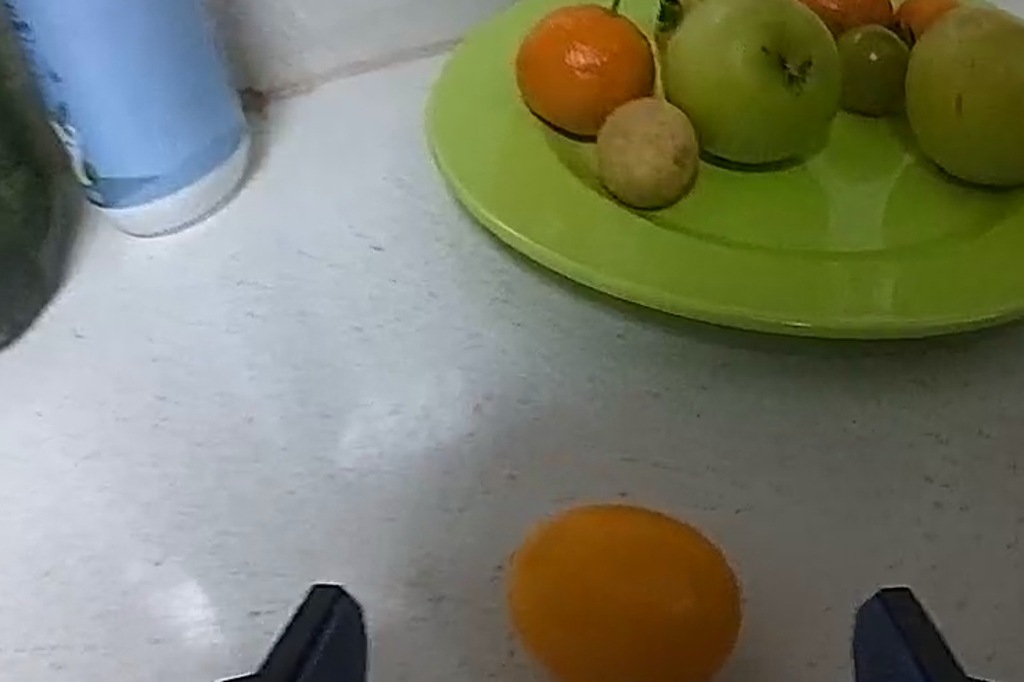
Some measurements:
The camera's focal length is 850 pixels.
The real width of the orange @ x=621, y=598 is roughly 36mm.
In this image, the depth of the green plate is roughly 212mm.
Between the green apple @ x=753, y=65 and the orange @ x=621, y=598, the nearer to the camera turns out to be the orange.
